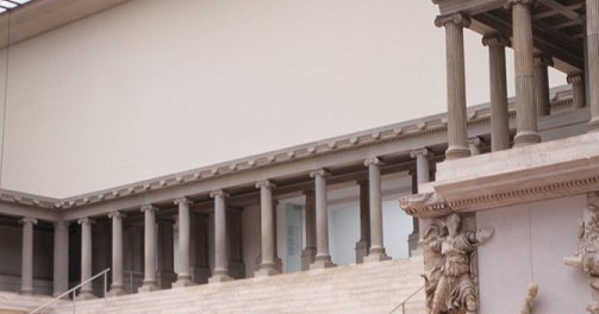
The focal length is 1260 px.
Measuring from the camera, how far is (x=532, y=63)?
60.4ft

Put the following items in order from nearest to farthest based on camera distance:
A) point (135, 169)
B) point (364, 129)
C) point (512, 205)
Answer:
point (512, 205)
point (364, 129)
point (135, 169)

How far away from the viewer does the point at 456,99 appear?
62.9 ft

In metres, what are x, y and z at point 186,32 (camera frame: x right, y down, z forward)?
(-3.67, -4.04, 41.14)

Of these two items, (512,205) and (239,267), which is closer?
(512,205)

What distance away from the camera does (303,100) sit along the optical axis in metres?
37.1

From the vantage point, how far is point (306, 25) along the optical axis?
37365 mm

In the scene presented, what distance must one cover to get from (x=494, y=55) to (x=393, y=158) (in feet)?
38.4

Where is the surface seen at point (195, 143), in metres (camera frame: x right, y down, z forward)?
(-3.30, -0.43, 40.13)

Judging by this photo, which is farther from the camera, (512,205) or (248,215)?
(248,215)

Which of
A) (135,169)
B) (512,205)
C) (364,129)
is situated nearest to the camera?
(512,205)

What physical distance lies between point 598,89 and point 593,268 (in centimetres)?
263

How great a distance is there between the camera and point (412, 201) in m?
18.3

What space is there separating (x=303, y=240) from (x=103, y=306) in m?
9.63

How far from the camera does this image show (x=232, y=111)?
39.1 metres

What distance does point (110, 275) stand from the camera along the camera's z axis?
39467 millimetres

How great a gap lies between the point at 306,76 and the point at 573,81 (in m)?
15.4

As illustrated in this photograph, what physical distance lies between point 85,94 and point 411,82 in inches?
582

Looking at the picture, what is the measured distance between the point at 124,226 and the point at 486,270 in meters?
22.8

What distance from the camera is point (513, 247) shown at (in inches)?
683

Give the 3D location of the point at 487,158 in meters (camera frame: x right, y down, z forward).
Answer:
(2.68, 0.03, 17.86)

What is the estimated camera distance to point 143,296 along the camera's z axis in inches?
1334

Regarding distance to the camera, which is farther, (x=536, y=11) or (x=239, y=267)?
(x=239, y=267)
